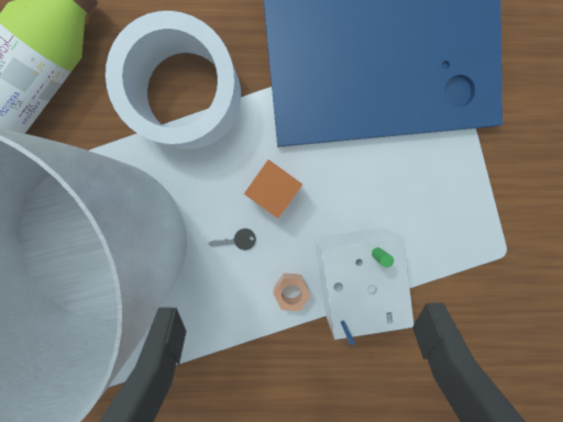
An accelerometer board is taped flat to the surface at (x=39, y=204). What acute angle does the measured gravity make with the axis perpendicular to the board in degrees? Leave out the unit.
0

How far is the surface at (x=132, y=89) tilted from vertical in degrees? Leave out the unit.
0

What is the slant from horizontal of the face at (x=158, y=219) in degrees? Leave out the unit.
85

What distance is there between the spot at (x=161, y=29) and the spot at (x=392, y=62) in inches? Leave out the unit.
8

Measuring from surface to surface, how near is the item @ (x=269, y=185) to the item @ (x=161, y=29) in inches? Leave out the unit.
2

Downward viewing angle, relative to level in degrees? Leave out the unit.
83

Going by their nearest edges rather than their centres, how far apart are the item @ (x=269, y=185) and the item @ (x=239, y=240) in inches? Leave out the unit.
1

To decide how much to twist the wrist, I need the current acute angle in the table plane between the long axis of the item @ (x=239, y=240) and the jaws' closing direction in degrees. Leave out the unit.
16

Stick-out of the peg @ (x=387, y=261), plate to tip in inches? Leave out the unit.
1

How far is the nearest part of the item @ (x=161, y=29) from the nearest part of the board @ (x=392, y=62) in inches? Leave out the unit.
1

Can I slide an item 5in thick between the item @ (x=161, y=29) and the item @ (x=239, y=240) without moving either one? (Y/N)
N

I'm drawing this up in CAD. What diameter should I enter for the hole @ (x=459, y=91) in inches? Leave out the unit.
1

